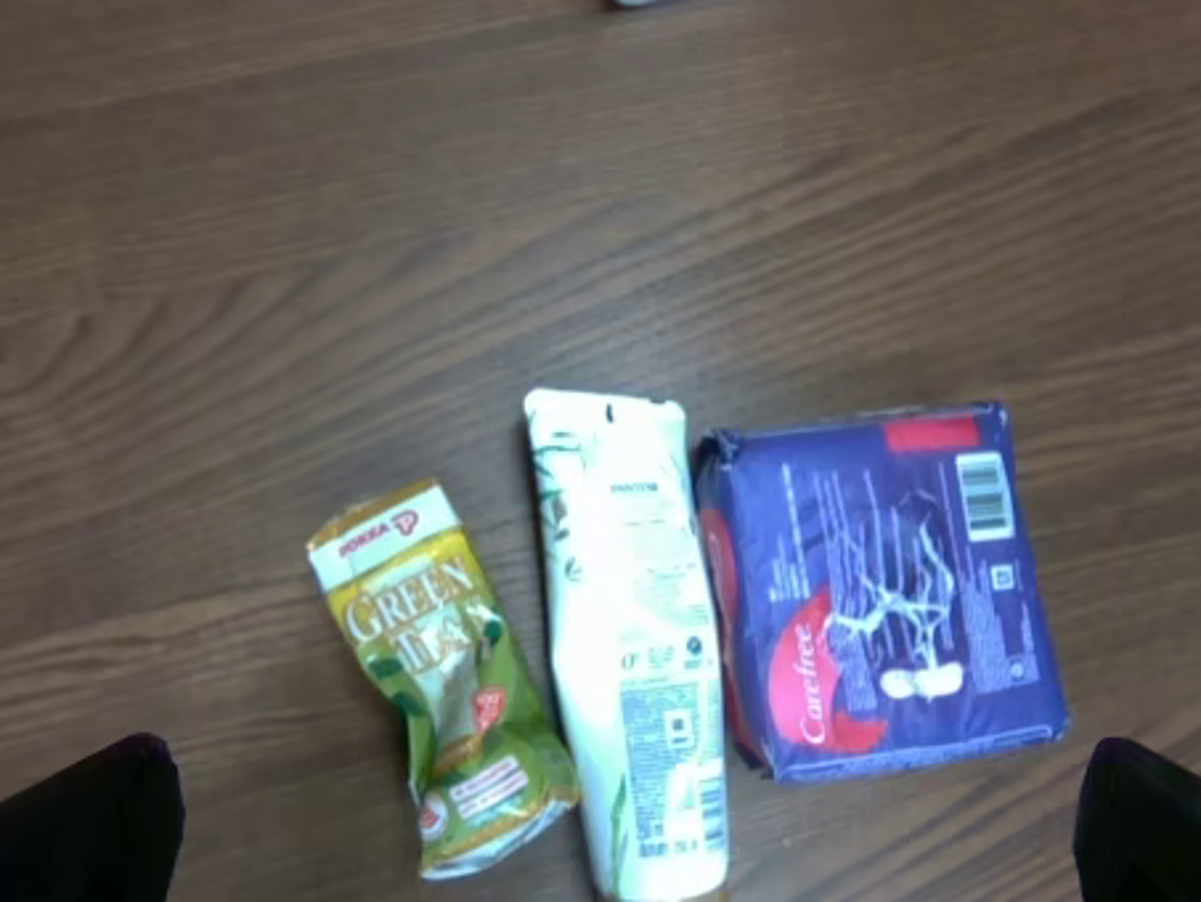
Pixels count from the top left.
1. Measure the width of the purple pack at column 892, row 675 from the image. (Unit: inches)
4.6 in.
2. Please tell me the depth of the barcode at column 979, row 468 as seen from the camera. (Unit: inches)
12.7 in.
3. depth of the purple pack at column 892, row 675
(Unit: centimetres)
30.6 cm.
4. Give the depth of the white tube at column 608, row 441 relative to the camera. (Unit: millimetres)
332 mm.
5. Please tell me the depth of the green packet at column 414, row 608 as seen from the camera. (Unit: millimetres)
300 mm.
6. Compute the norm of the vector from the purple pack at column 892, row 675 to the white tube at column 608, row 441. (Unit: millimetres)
134 mm.
